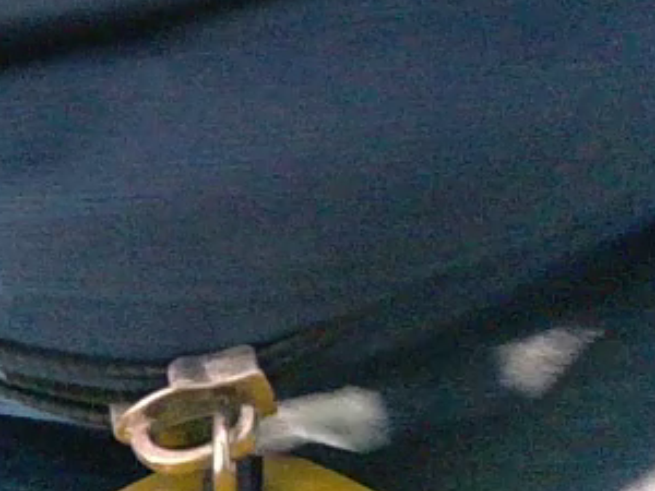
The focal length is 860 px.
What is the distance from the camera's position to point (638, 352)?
129mm

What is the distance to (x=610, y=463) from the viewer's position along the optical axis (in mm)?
130

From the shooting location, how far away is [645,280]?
129mm

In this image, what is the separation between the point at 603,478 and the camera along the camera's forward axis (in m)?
0.130

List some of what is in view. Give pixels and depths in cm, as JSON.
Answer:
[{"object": "slider", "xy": [199, 409], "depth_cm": 9.3}]
